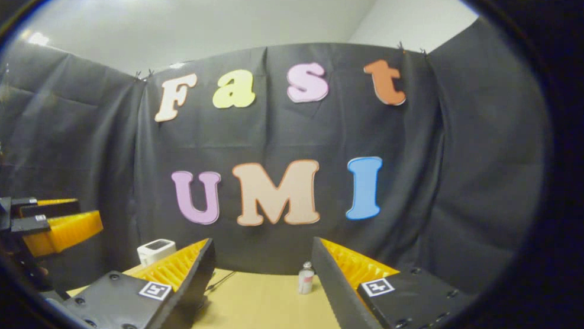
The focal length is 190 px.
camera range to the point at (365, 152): 0.747 m
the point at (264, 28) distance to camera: 1.397 m
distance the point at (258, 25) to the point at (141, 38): 1.203 m
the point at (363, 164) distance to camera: 0.748 m
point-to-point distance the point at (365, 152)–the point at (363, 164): 0.056 m
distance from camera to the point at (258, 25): 1.339 m
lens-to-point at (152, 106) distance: 0.805 m
